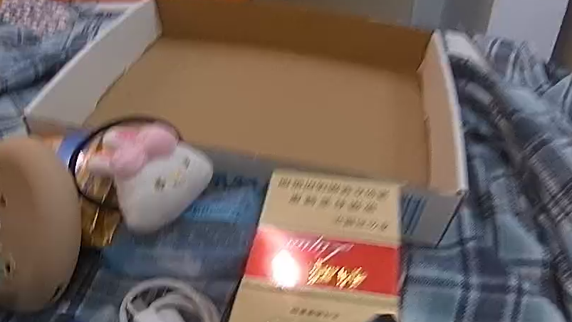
1. From this view, does the small pink-and-white plush appear narrower than 80 mm? Format: JSON
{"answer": true}
2. In terms of the image's left and right, which way does the small pink-and-white plush go to reach the box at <267, 86>? Format: JSON
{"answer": "right"}
3. In screen terms, is the small pink-and-white plush up or down from the box at <267, 86>? Format: JSON
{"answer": "down"}
4. Suppose the box at <267, 86> doesn't move. Would the small pink-and-white plush have to travel farther from the camera or closer to the camera to reach it? Format: JSON
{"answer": "farther"}
